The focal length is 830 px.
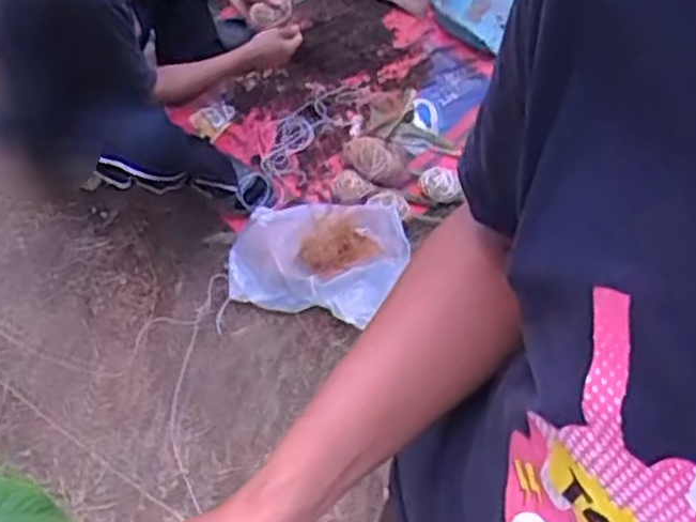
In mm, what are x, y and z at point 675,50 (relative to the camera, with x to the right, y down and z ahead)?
(99, -64, 256)

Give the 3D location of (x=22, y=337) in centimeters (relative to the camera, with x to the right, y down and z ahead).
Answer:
(-63.8, 15.0, 160.8)

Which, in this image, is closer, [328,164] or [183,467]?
[183,467]

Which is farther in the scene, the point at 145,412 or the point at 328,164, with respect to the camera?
the point at 328,164

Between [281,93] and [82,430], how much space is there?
83.8 centimetres

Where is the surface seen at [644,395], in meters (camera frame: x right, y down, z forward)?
(0.097, 0.044, 0.276)

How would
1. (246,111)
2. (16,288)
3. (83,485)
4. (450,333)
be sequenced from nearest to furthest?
(450,333)
(83,485)
(16,288)
(246,111)

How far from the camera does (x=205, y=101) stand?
1.79 metres

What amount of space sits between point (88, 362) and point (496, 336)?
1.24m

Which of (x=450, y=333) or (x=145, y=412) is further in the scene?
(x=145, y=412)

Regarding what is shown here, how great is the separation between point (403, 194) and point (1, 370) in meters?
0.86

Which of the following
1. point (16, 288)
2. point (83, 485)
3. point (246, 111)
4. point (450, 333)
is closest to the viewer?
point (450, 333)

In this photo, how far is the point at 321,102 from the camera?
6.006 ft

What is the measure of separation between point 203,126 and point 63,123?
38.6 centimetres

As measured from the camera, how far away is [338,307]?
5.150ft

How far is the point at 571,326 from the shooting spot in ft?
0.98

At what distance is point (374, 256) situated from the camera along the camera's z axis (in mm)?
1577

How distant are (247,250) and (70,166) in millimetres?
388

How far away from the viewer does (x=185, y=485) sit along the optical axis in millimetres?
1466

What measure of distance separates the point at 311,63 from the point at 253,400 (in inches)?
30.92

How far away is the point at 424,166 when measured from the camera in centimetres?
174.1

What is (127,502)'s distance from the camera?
1.45 m

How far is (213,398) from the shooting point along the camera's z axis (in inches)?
60.82
